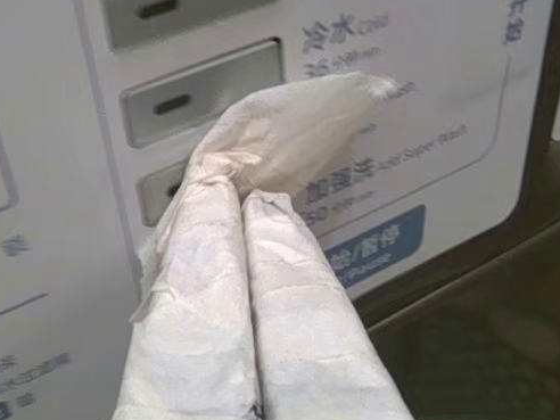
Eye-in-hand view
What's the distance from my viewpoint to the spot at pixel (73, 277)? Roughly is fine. It's roughly 0.12 meters from the lens.
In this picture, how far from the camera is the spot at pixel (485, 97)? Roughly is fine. Depth: 0.16 meters.
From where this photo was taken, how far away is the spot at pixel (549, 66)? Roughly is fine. Around 0.17 meters.
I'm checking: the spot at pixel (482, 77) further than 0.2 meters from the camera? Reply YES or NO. NO
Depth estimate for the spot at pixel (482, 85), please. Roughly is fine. Approximately 0.16 meters.
